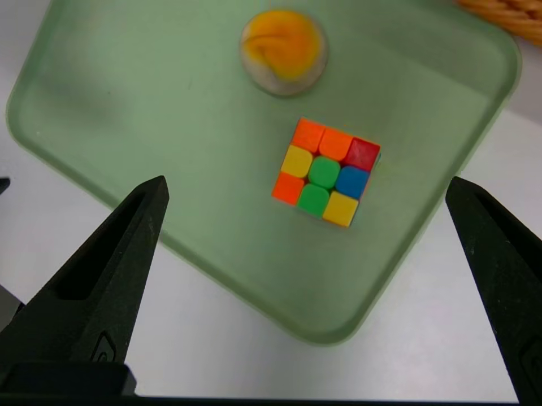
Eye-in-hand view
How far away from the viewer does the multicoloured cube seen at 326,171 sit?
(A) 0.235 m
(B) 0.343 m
(A) 0.235 m
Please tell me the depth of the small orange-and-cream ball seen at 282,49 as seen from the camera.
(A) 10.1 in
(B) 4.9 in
(A) 10.1 in
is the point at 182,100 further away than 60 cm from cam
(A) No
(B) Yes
(A) No
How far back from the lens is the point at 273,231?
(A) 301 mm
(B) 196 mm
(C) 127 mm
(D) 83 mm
(A) 301 mm
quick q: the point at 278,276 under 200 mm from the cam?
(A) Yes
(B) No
(B) No
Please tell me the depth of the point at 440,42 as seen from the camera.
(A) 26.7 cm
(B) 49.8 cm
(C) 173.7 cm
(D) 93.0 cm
(A) 26.7 cm
